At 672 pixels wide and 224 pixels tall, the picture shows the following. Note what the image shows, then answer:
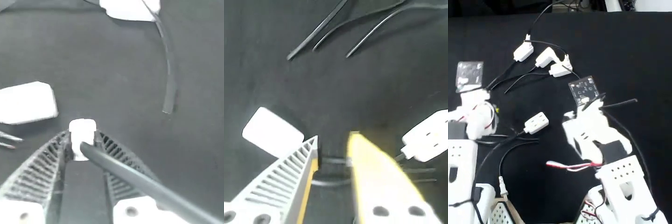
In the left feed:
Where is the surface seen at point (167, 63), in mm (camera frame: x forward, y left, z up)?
(226, -57, 50)

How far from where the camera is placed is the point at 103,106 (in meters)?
0.210

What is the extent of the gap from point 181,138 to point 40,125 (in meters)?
0.136

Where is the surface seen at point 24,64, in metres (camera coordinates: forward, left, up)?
(0.213, 0.090, 0.049)

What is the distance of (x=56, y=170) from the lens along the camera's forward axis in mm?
95

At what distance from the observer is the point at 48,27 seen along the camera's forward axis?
0.224 m

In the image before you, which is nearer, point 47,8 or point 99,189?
point 99,189

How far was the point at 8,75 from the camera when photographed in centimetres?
20.9

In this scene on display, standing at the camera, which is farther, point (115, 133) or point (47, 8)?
point (47, 8)

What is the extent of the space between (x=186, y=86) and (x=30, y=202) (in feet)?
0.620

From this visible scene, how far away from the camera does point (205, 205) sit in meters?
0.198

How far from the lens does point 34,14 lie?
226 millimetres

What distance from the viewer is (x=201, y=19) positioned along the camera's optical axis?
24.0 centimetres

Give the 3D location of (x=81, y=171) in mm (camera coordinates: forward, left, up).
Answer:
(195, 28, -55)

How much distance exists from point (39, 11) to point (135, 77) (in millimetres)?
129

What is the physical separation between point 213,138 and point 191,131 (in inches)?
0.85

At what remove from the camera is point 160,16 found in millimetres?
238

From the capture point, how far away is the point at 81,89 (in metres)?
0.211

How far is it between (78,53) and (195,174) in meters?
0.164

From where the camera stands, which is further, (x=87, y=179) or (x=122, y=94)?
(x=122, y=94)

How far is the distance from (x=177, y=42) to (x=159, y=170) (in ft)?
0.442
